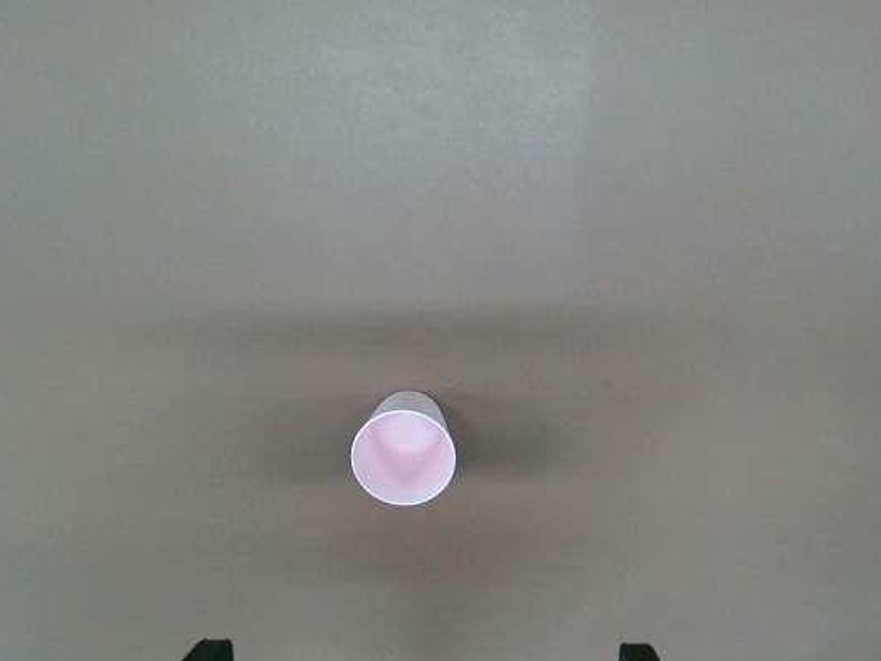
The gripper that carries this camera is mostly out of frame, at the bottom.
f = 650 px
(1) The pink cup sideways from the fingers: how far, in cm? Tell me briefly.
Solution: Maybe 4.7cm to the left.
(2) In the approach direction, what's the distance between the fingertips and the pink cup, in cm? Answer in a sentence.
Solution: It's 38.8cm.
